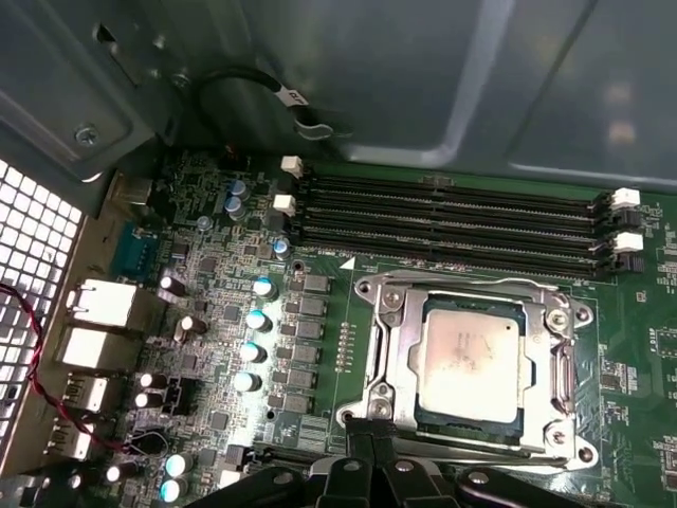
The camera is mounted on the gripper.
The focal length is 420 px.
As far as I can tell, the cpu cover at [394, 360] is 6.8 inches from the camera.
The distance between the camera and the surface at [358, 33] comes out to 5.5 inches.
The distance between the lens and the surface at [640, 397] is 6.6 inches.
The estimated depth of the surface at [260, 491] from the camera is 3.7 inches.
In this image, the depth of the surface at [477, 359] is roughly 6.7 inches.
Of the two, the surface at [208, 275] and the surface at [13, 348], the one nearest the camera is the surface at [13, 348].
As the crow flies, the cpu cover at [394, 360] to the surface at [260, 491] is 3.6 inches.
